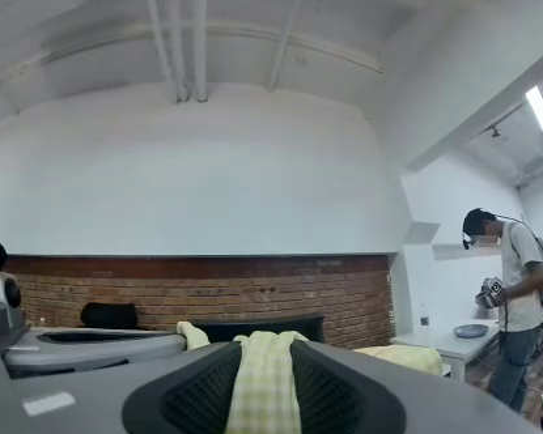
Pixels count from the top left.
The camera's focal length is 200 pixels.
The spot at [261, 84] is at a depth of six feet.
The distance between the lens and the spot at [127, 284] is four feet.
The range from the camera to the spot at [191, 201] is four feet.
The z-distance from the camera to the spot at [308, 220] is five feet.
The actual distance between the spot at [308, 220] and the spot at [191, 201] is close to three feet.
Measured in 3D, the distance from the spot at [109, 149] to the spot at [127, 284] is three feet.
